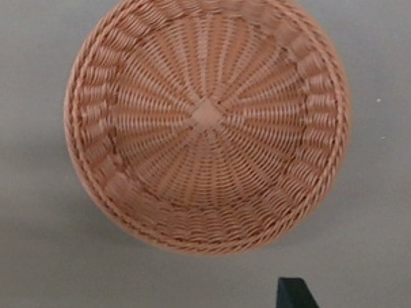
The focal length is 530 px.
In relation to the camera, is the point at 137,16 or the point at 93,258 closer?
the point at 137,16

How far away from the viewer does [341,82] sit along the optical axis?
53.5 centimetres

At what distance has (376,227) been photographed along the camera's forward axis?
63.4cm

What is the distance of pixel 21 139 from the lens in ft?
1.968

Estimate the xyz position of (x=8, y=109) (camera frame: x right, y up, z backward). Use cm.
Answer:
(-22.8, 5.2, -59.2)

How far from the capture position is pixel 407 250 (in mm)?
641

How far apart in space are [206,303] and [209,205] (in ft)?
0.427

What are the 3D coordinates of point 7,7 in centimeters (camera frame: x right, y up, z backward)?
(-22.3, 16.5, -56.6)

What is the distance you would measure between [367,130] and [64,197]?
0.357 m

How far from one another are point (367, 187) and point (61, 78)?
373 millimetres

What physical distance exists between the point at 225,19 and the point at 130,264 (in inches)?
12.10

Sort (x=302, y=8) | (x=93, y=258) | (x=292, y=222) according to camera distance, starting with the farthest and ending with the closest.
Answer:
1. (x=93, y=258)
2. (x=292, y=222)
3. (x=302, y=8)

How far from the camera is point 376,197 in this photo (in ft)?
2.052

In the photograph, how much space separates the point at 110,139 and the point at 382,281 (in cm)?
36.1

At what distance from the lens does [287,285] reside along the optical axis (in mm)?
144

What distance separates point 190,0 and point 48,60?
0.176 meters

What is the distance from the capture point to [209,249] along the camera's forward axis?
56.9 centimetres

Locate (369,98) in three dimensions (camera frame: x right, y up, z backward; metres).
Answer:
(0.182, 0.063, -0.599)

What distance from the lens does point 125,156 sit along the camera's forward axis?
1.946 ft

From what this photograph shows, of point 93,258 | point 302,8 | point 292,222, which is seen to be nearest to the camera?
point 302,8

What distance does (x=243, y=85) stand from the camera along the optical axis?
582 millimetres

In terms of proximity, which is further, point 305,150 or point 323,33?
point 305,150
